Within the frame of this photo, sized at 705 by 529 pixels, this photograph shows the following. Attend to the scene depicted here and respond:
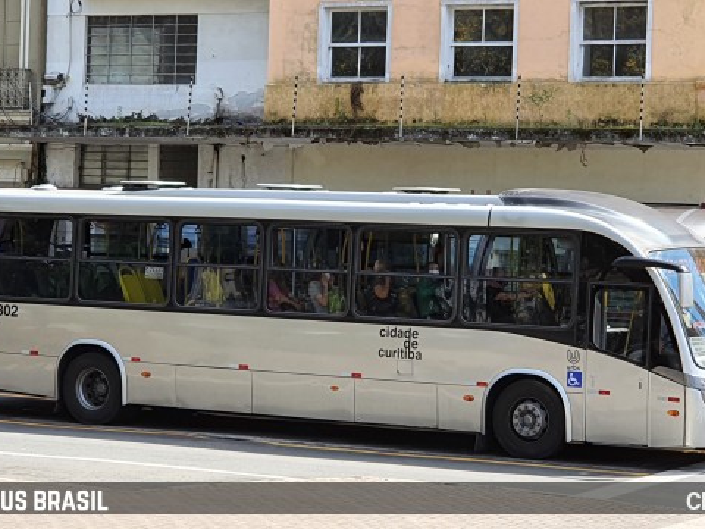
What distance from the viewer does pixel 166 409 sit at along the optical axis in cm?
2069

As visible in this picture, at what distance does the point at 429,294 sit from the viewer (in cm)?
1705

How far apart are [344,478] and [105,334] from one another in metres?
5.94

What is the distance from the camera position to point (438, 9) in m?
28.9

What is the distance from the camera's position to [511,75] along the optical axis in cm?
2846

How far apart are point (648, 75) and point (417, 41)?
174 inches

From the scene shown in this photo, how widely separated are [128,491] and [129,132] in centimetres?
1917

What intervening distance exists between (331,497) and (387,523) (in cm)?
129

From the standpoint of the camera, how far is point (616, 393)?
15.9m

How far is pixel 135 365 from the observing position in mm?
18708

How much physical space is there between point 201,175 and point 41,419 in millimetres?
12788

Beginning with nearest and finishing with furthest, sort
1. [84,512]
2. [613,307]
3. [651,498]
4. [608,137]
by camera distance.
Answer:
[84,512]
[651,498]
[613,307]
[608,137]

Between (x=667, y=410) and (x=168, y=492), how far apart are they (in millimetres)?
5664

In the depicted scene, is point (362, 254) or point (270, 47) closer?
point (362, 254)

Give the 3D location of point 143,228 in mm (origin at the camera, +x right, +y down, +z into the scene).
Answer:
(-2532, -435, 18770)

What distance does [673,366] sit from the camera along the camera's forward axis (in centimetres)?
1566

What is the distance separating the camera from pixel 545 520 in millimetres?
11716

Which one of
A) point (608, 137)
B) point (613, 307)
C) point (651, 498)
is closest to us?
point (651, 498)

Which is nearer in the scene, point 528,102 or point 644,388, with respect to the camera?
point 644,388

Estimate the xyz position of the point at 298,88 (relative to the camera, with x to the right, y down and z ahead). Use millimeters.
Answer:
(-1033, -3383, 29893)

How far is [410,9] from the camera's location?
29107mm

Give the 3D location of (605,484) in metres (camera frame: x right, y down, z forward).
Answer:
(2.38, 2.07, 14.59)
